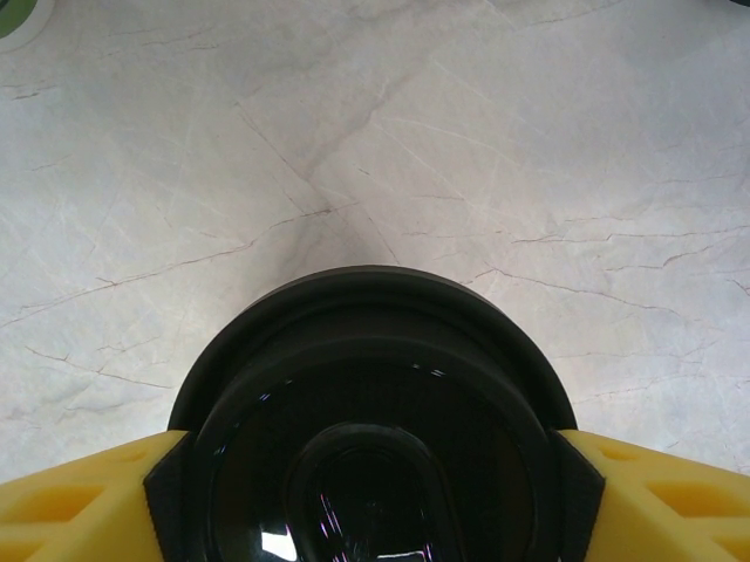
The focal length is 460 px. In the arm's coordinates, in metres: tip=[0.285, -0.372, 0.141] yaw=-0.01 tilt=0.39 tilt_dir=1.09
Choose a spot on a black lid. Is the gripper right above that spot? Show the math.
Black lid: pixel (375, 351)
Spot straight below the gripper: (372, 456)
Gap right in the picture ≈ -0.001 m
Gap up in the picture ≈ 0.024 m
Picture right, in the arm's axes = (cos(yaw), sin(yaw)) = (cos(-0.01), sin(-0.01)) = (1.000, -0.010)
Picture up, in the arm's axes = (-sin(yaw), cos(yaw)) = (0.010, 1.000)
Move = gap right × picture right + gap up × picture up = -0.001 × (1.000, -0.010) + 0.024 × (0.010, 1.000) = (-0.001, 0.024) m
Target = tip + move = (0.285, -0.372) + (-0.001, 0.024) = (0.284, -0.348) m
Length of the move = √((-0.001)² + 0.024²) = 0.024 m
Lined up (within 0.02 m)? 0.024 ≥ 0.02, so no
